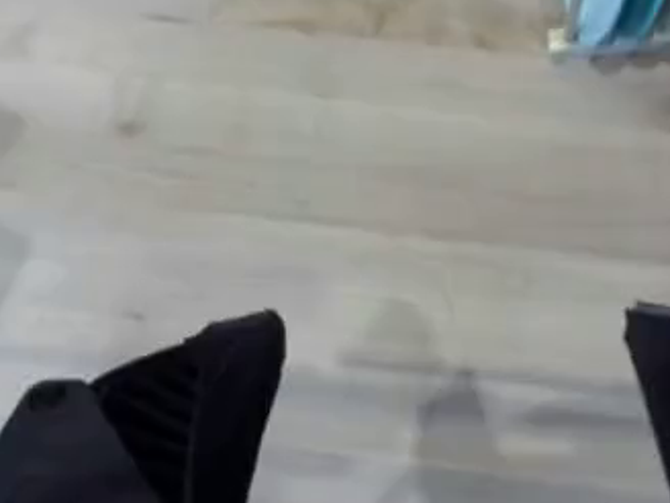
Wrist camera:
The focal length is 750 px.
What is the true 3D distance from the spot at (94, 338) to the spot at (550, 164)? No need to be exact.
12 inches
Report the depth value at the spot at (336, 465). No need to be exact.
18 inches
the depth at the spot at (601, 201)? No need to be exact.
18 inches
Say the depth of the spot at (317, 242). No need to be exact.
20 inches
Could you estimate how far the spot at (605, 420) is from the camera? No need to be exact.
17 inches
Camera distance of the spot at (454, 232)? No need to be exact.
19 inches
